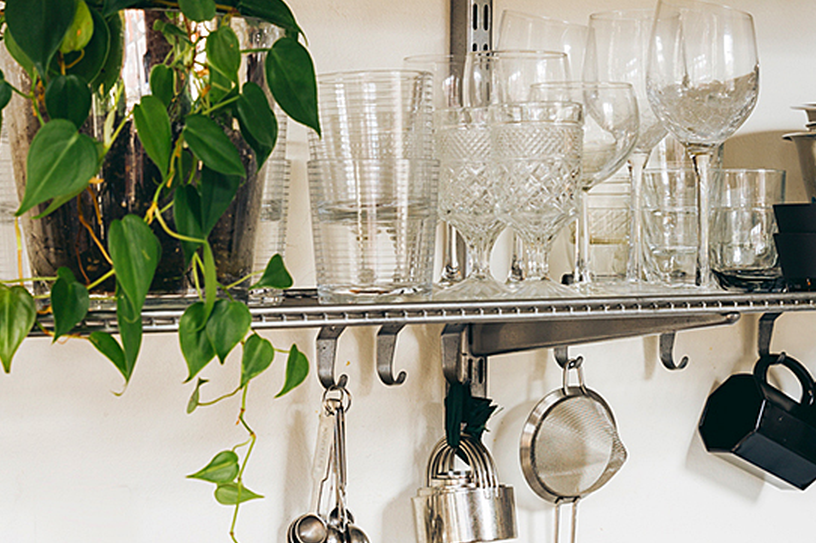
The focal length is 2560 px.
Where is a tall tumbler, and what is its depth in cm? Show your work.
Location: (372, 185)
Opposite edges: (372, 298), (374, 71)
Apparent size = √((374 - 372)² + (298 - 71)²) = 227 px
Physical size ≈ 16.0 cm
Distance from the camera = focal length · physical size / apparent size = 2560 · 16.0 / 227 = 180.4 cm
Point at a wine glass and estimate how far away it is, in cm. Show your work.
Location: (702, 86)
Opposite edges: (699, 0), (709, 288)
Apparent size = √((709 - 699)² + (288 - 0)²) = 288 px
Physical size ≈ 22.4 cm
Distance from the camera = focal length · physical size / apparent size = 2560 · 22.4 / 288 = 199.1 cm
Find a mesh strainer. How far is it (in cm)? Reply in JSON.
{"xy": [568, 465], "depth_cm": 211.5}
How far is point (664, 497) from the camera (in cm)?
223.4
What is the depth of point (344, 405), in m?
1.99
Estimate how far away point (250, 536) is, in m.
1.98
